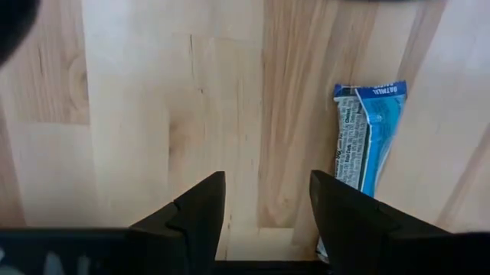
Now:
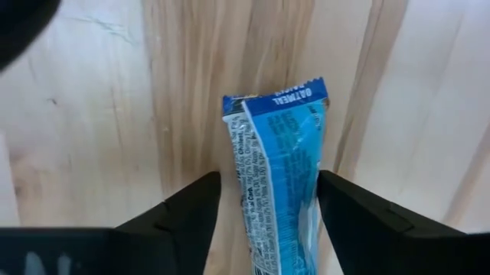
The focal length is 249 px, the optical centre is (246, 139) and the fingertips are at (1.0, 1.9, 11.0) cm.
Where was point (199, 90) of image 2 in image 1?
[293, 83]
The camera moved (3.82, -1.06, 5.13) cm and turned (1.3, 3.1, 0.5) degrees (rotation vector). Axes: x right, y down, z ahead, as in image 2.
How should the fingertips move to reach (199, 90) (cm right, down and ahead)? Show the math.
In image 1: (293, 83)
Lens distortion: small
Corrected for the turn = (293, 83) rotated by (-1.3, -3.1, -0.5) degrees = (279, 89)
Shift in x = 279 - 199 = 80 px
Pixels from centre = 279 - 246 = 33 px
Depth = (focal length * move right - pixels from centre * move ahead) / shift = (249 * 3.82 - 33 * 5.13) / 80 = (951.18 - 169.29) / 80 = 781.89 / 80 = 9.8 cm
Right of the camera = (x - centre x) * depth / focal length = (199 - 246) * 9.8 / 249 = -1.8 cm
Down from the camera = (y - centre y) * depth / focal length = (90 - 139) * 9.8 / 249 = -1.9 cm
Offset = (right, down, depth) - fingertips = (-1.8, -1.9, 9.8) - (1.0, 1.9, 11.0) = (-2.8, -3.8, -1.2) cm
Is that point where the fingertips would close? no
